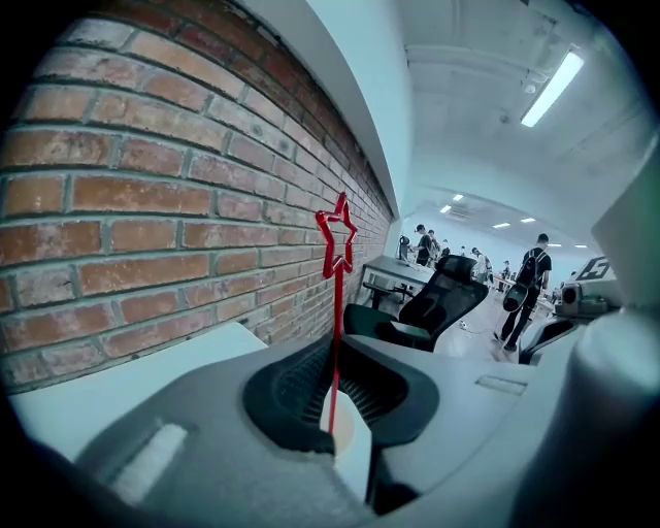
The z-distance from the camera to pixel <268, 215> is 0.361 meters.
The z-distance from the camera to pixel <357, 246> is 1.106 meters.
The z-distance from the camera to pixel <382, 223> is 1.751 meters.
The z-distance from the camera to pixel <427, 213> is 4.557 meters.
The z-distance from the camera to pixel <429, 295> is 1.038 meters.
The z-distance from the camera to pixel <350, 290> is 1.241 meters.
